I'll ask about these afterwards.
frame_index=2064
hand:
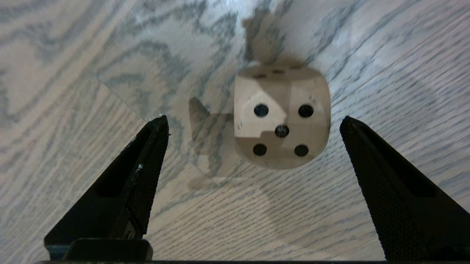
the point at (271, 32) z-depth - 15 centimeters
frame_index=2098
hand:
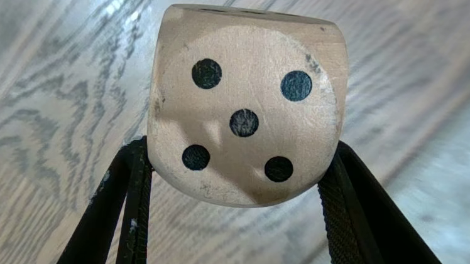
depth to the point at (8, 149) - 33 centimeters
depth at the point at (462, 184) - 38 centimeters
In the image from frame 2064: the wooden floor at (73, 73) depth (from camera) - 17 centimeters
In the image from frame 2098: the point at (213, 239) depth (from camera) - 37 centimeters
